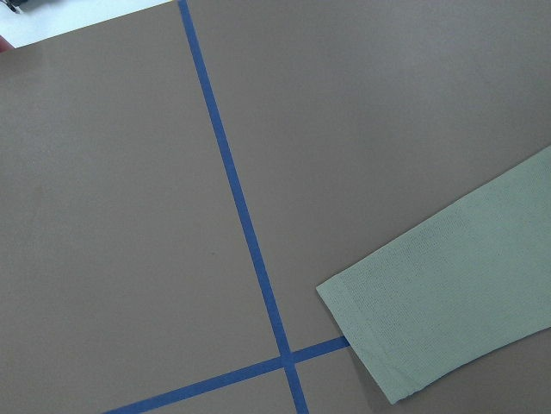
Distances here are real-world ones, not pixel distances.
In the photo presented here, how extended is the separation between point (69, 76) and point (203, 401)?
14.26 inches

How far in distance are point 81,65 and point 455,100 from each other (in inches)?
15.78

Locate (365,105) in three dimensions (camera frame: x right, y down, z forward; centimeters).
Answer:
(9.3, -10.7, 41.4)

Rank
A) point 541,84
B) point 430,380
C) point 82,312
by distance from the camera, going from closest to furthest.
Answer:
point 430,380 → point 82,312 → point 541,84

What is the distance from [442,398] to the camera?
351 millimetres

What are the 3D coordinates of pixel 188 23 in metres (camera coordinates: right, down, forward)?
(-0.097, -0.205, 0.443)

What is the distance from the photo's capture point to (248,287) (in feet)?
1.240

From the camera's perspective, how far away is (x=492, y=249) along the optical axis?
37.7 centimetres

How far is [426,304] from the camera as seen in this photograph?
0.369 meters

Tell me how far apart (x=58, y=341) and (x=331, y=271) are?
26.4 centimetres

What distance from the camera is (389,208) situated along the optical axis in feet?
1.279

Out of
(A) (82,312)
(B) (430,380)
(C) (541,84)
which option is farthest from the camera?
(C) (541,84)

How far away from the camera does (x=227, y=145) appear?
410mm

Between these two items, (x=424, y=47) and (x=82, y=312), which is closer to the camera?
(x=82, y=312)

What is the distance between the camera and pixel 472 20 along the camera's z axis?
1.416ft

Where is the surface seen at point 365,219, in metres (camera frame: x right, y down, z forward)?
(0.087, 0.010, 0.388)

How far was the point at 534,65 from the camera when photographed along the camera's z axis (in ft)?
1.369

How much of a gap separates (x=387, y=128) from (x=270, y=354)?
24.9cm

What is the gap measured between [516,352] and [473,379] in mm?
46

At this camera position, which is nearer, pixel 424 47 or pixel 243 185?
pixel 243 185

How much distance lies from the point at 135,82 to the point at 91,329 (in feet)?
0.837

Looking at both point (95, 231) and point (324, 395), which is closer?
point (324, 395)

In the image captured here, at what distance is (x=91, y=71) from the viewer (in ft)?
1.426
